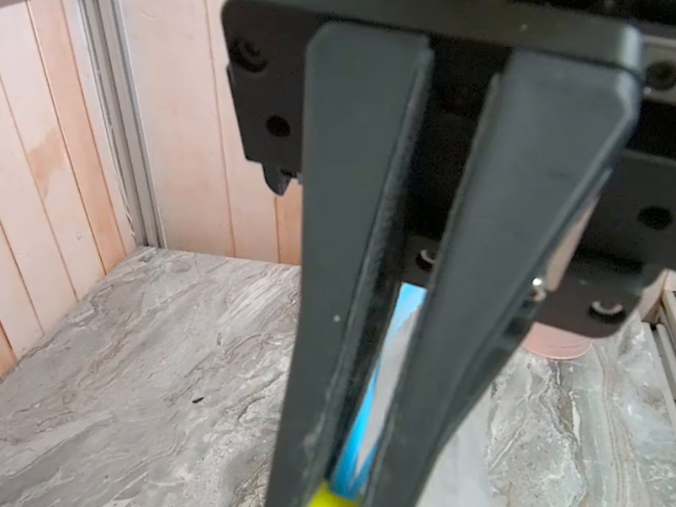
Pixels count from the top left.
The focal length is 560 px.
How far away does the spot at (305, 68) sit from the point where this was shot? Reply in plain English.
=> From the viewpoint of this photo, the spot at (305, 68) is 105 mm away.
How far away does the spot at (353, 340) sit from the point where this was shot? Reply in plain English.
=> From the viewpoint of this photo, the spot at (353, 340) is 86 mm away.
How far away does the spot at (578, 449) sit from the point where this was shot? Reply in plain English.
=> From the viewpoint of this photo, the spot at (578, 449) is 513 mm away.
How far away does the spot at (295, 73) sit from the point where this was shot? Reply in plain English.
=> From the viewpoint of this photo, the spot at (295, 73) is 107 mm away.
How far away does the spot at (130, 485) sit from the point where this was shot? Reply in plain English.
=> From the viewpoint of this photo, the spot at (130, 485) is 484 mm away.
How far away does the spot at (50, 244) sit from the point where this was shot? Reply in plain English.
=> From the viewpoint of this photo, the spot at (50, 244) is 666 mm away.
